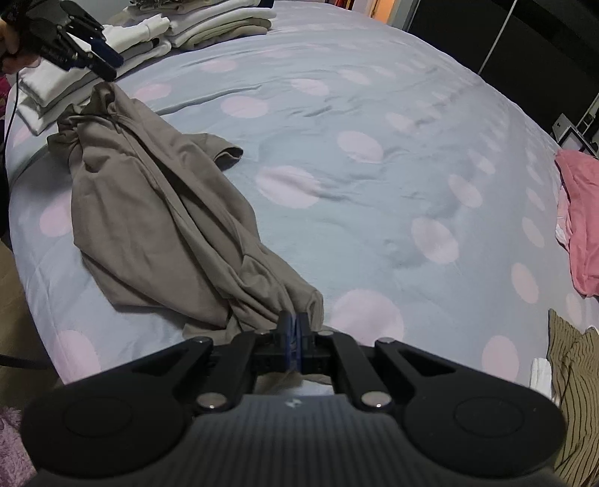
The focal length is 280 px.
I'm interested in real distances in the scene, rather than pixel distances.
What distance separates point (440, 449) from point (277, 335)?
75mm

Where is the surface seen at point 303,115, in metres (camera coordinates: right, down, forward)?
(0.010, -0.208, 0.398)

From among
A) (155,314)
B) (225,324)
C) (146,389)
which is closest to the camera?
(146,389)

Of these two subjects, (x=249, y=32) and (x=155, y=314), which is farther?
(x=249, y=32)

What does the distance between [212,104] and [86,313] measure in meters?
0.338

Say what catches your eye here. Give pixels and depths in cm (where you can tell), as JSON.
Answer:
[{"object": "olive striped garment", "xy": [577, 381]}, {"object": "taupe garment", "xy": [157, 209], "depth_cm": 21.6}, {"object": "polka-dot bed cover", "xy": [374, 180], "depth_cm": 35.0}]

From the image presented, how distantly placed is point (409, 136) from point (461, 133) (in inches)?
7.61

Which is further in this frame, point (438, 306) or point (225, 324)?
point (438, 306)

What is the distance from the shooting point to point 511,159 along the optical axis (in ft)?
1.733

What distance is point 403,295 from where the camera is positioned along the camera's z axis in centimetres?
26.8

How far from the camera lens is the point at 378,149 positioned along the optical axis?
391 millimetres

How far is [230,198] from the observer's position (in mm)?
253

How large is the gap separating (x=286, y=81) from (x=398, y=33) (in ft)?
3.667

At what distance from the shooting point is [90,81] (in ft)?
1.119

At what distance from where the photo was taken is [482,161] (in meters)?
0.468

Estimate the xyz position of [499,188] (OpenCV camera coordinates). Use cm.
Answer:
(39.4, -12.0, 43.0)

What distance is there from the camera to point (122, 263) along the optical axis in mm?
198

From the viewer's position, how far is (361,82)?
0.523 metres
